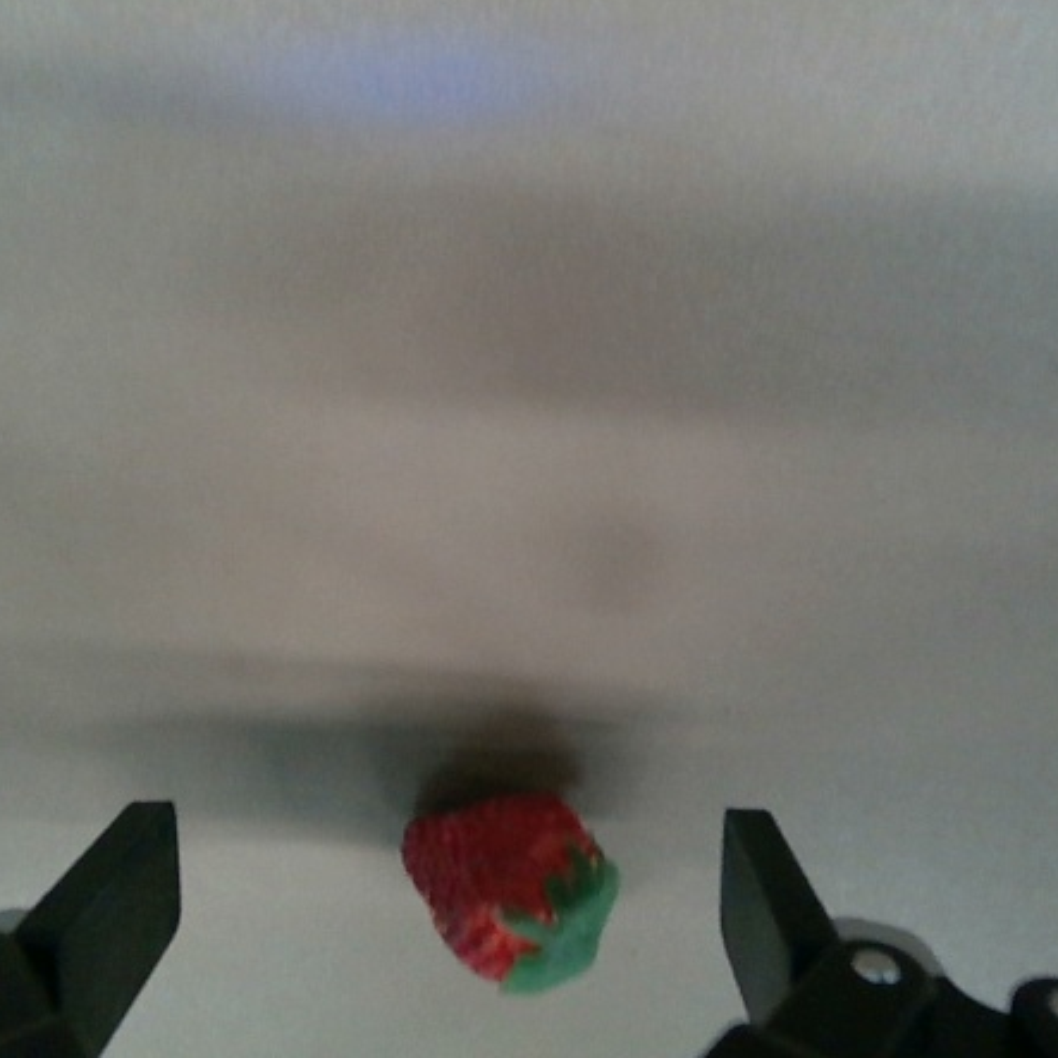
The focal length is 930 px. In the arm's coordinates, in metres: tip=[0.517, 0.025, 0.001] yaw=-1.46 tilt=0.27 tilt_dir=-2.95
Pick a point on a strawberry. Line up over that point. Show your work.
Strawberry: pixel (509, 872)
Where the gripper would land: (458, 824)
Gap right in the image ≈ 0.009 m
Gap up in the image ≈ 0.002 m
Image right, in the arm's axes = (cos(yaw), sin(yaw)) = (cos(-1.46), sin(-1.46)) = (0.111, -0.994)
Image up, in the arm's axes = (-sin(yaw), cos(yaw)) = (0.994, 0.111)
Move = gap right * image right + gap up * image up = 0.009 * (0.111, -0.994) + 0.002 * (0.994, 0.111) = (0.003, -0.009) m
New position = tip + move = (0.517, 0.025) + (0.003, -0.009) = (0.520, 0.016) m
Distance to move = sqrt(0.003^2 + (-0.009)^2) = 0.009 m
Lined up to begin with (within 0.02 m)? 0.009 < 0.02, so yes
